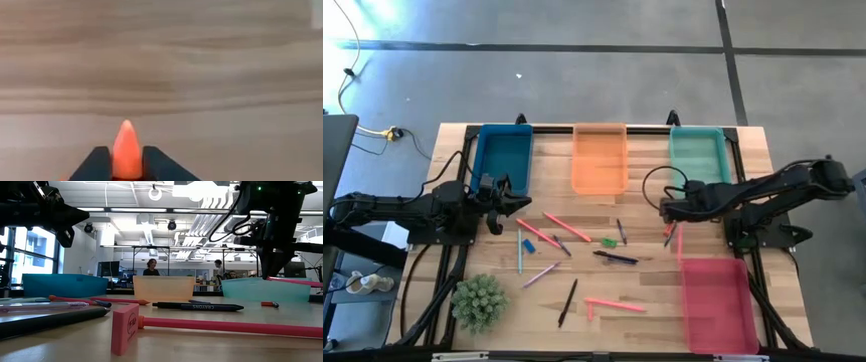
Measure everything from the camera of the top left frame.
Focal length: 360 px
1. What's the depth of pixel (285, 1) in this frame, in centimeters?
16.8 centimeters, roughly.
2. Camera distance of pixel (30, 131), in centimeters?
I'd say 16.1 centimeters.
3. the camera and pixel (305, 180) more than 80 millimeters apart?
Yes.
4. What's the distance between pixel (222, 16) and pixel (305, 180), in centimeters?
Approximately 8.0 centimeters.
